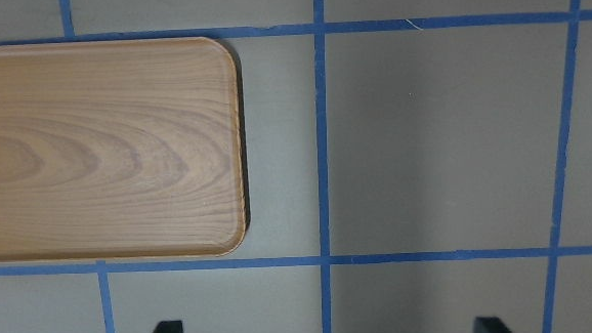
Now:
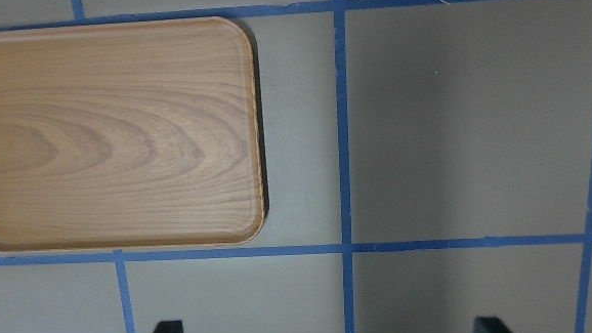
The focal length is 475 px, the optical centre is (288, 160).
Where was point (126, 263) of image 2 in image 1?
[109, 274]
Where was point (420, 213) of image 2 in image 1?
[395, 227]
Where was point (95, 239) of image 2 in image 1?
[79, 250]
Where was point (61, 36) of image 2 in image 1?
[51, 52]
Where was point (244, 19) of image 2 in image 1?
[228, 40]
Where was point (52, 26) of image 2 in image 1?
[42, 42]
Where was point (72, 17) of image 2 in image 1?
[62, 34]
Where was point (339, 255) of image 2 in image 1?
[317, 267]
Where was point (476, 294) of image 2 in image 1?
[448, 305]
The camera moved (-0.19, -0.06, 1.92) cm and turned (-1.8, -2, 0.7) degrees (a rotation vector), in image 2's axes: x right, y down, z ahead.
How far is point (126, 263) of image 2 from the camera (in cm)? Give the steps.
Match in image 1: (109, 274)
Lens distortion: small
Without the rotation = (109, 274) rotated by (1.8, 2, -0.7) degrees = (130, 259)
Shift in x = 130 - 126 = 4 px, too small to triangulate
Estimated depth ~ 50.8 cm
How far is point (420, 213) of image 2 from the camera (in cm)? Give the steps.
Match in image 1: (395, 227)
Lens distortion: small
Without the rotation = (395, 227) rotated by (1.8, 2, -0.7) degrees = (413, 211)
Shift in x = 413 - 420 = -7 px, too small to triangulate
Estimated depth ~ 47.9 cm
